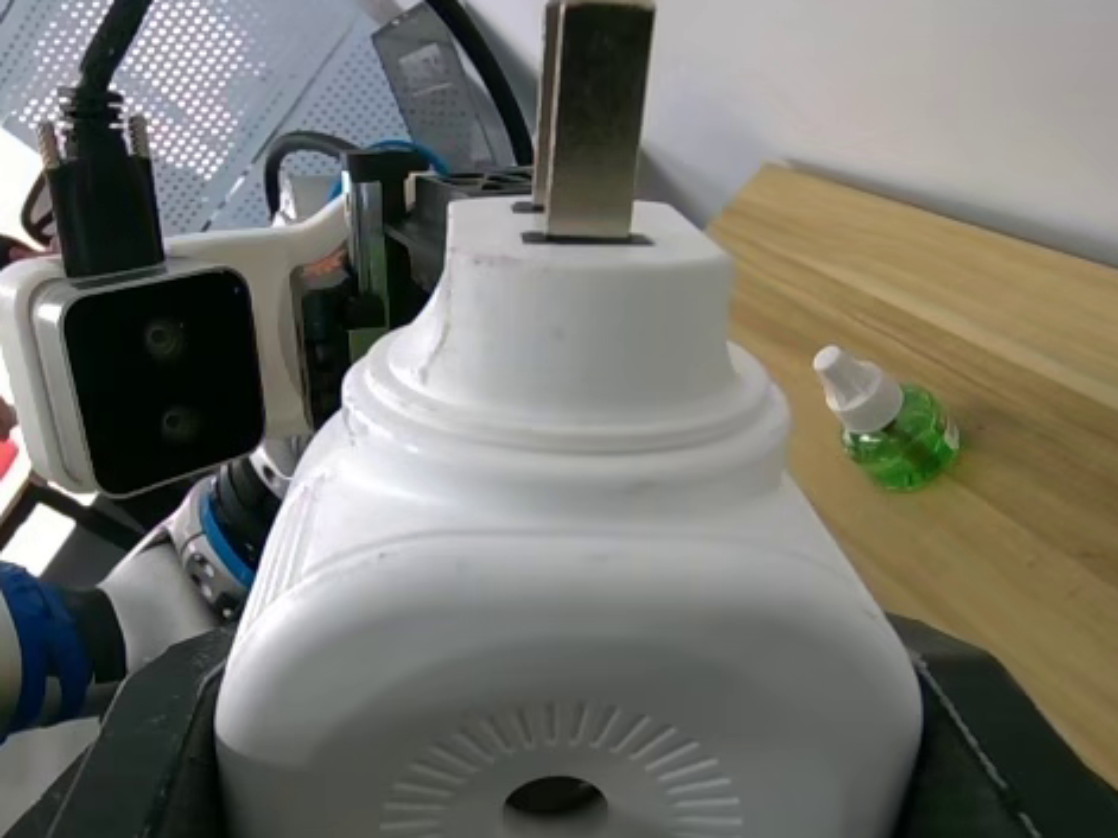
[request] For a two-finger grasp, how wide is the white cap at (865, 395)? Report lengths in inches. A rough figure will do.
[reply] approx. 1in
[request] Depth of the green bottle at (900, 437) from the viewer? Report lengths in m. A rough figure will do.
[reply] approx. 0.41m
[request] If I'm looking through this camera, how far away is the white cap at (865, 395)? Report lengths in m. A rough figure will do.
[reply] approx. 0.40m
